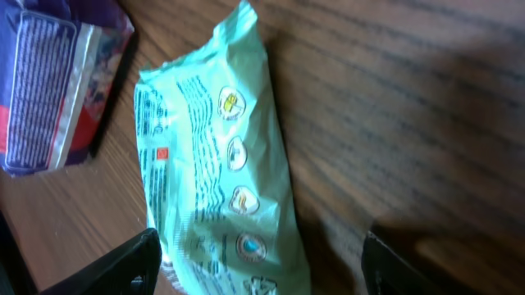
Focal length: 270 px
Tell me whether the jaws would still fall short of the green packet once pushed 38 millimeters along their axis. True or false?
false

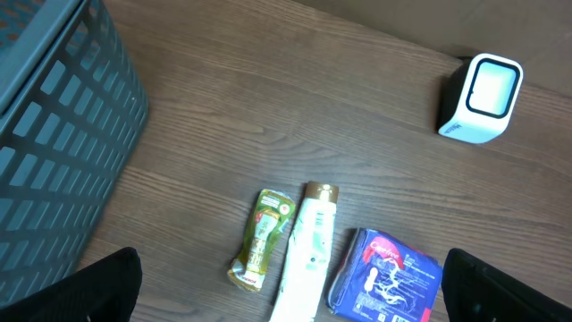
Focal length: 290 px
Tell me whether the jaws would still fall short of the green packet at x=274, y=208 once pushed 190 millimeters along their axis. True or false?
true

